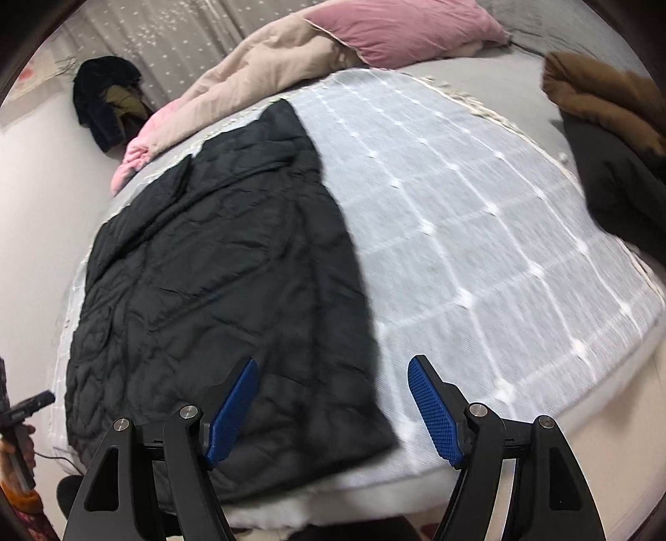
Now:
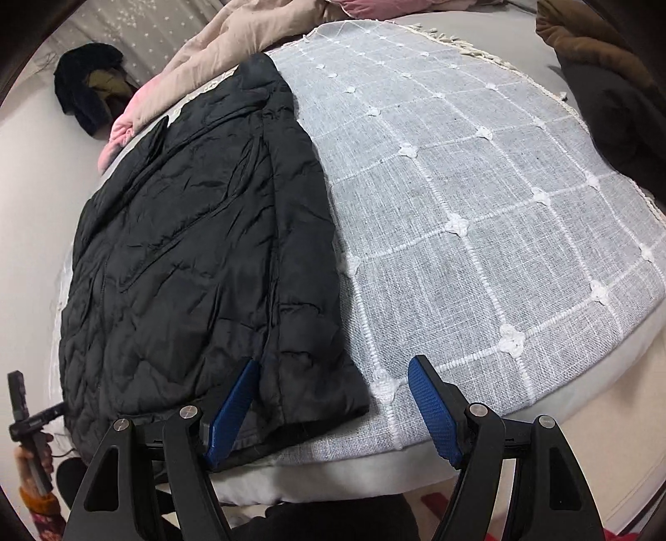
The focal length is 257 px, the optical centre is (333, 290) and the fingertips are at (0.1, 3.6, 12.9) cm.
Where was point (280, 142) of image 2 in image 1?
[314, 210]
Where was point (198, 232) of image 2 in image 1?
[241, 292]
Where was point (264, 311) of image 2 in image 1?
[312, 371]
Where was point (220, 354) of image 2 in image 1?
[268, 403]
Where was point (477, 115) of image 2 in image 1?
[486, 189]
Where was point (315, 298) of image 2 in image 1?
[360, 363]
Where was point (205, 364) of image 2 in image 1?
[253, 409]
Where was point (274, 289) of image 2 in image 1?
[322, 353]
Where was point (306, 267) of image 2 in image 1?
[351, 338]
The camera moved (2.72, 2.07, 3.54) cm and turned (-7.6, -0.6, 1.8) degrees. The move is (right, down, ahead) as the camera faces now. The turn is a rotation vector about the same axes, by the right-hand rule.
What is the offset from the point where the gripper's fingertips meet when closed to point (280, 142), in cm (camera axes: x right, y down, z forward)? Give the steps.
Match in image 1: (314, 210)
Lens distortion: too large to triangulate
Depth ≈ 20.0 cm
Right of the camera ≈ -4.7 cm
Down from the camera ≈ -13.3 cm
Offset = (right, down, depth) - fingertips = (-4.7, -13.3, 20.0) - (0.1, 3.6, 12.9) = (-4.8, -16.9, 7.1) cm
Is that point where the fingertips would close? no
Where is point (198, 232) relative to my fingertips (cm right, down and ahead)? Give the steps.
Match in image 1: (241, 292)
Lens distortion: too large to triangulate
Depth ≈ 18.1 cm
Right of the camera ≈ -10.8 cm
Down from the camera ≈ -4.6 cm
Offset = (right, down, depth) - fingertips = (-10.8, -4.6, 18.1) - (0.1, 3.6, 12.9) = (-10.9, -8.2, 5.2) cm
Is that point where the fingertips would close? no
